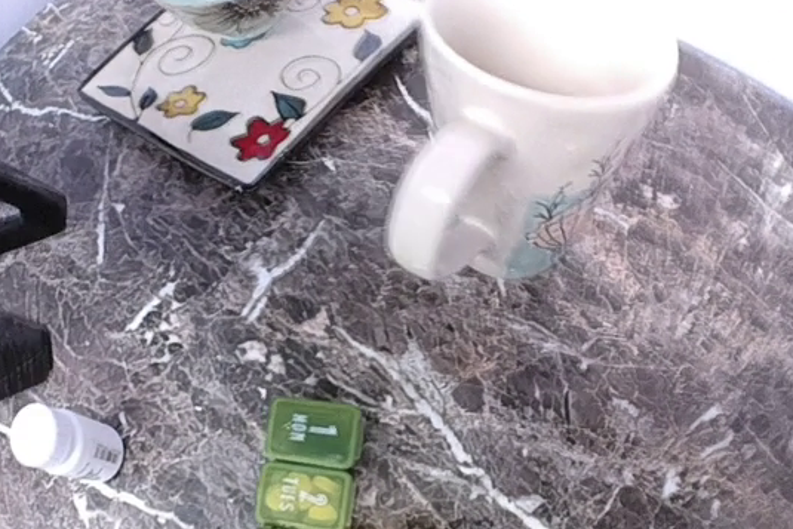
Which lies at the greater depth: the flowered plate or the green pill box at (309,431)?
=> The flowered plate
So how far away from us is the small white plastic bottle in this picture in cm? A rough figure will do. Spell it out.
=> Nineteen centimetres
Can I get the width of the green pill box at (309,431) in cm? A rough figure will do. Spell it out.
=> Three centimetres
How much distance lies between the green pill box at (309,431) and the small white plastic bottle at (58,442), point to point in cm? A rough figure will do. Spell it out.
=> Eleven centimetres
